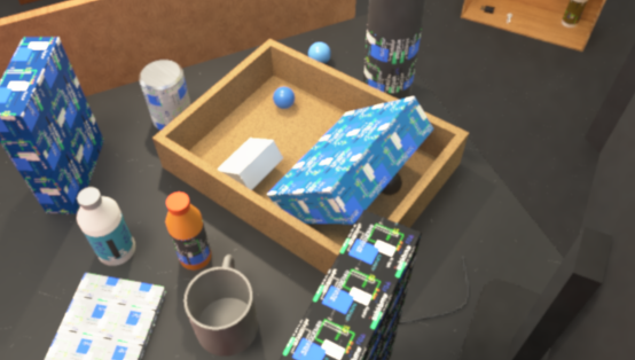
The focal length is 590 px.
> Which one is more distant from the lens: the box @ (352, 163) or the can @ (164, 91)?
the can
> Roughly how far is the ball @ (283, 98) from the can @ (164, 91) in the actual scene? Answer in meters.
around 0.209 metres
> I want to know how far the bottle @ (104, 227) is from the camera. Answer in meters.
around 0.800 metres
> Let me know the depth of the spot at (415, 329). Answer in meters.
around 0.813 metres
> Which one is deeper in the image, the spot at (88, 314) or the ball @ (283, 98)?
the ball @ (283, 98)
> Range to the spot at (109, 231)? Answer in meters.
around 0.809 metres
> Could you estimate how far the spot at (386, 170) is from the camera? Answer in meters.
around 0.834 metres
